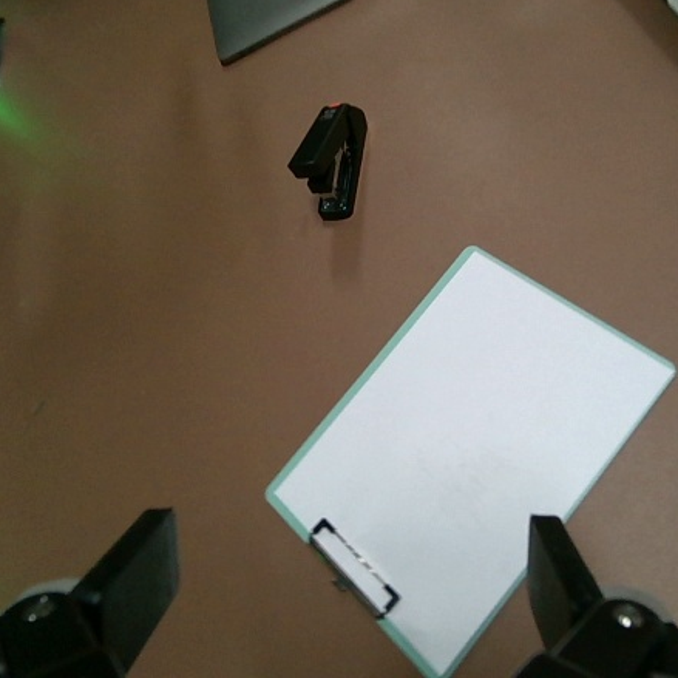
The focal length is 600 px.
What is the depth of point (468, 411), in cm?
52.0
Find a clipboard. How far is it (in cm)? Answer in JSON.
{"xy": [484, 422], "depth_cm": 51.1}
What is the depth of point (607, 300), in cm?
52.2
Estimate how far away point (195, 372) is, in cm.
63.7
